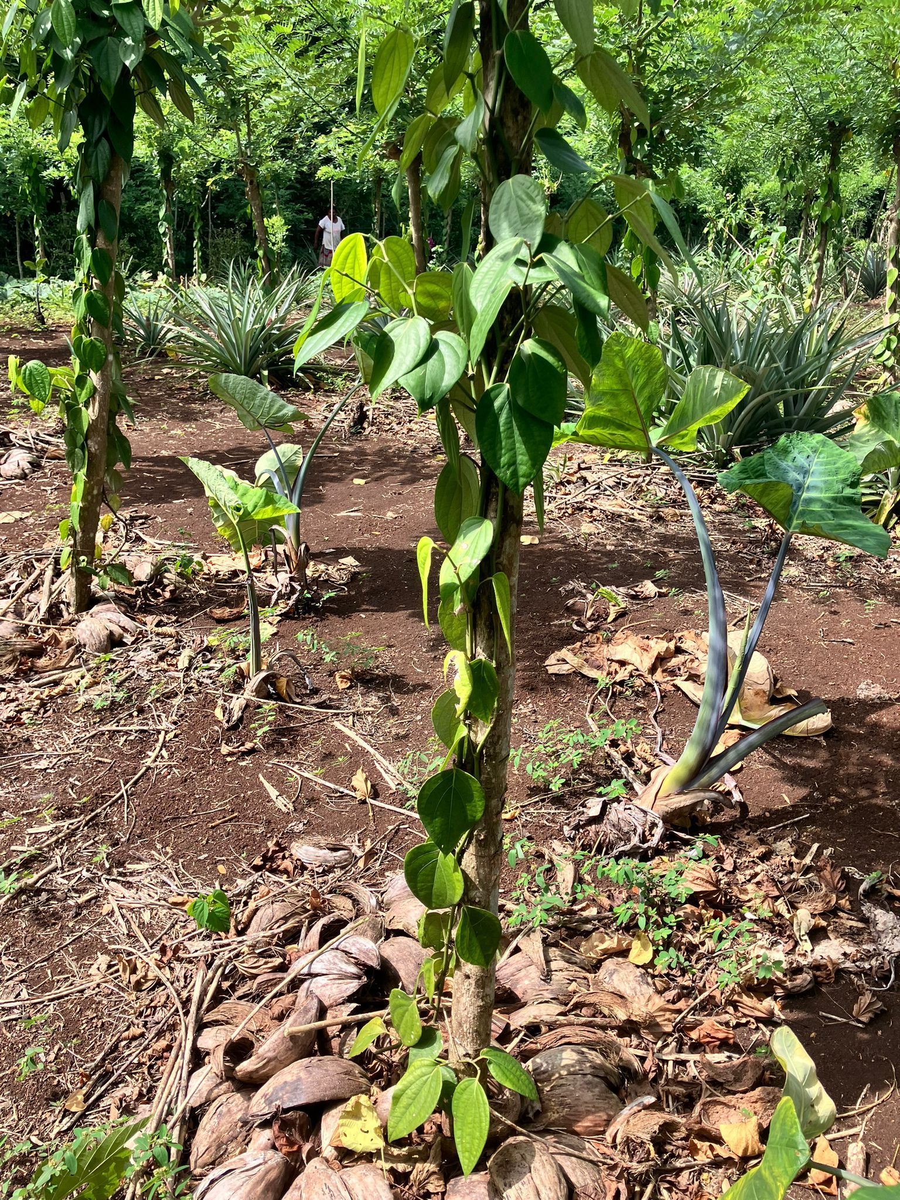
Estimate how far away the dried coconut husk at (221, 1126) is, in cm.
133.6
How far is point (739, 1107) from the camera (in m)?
1.406
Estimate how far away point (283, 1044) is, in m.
1.439
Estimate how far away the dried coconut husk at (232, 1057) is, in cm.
149.1
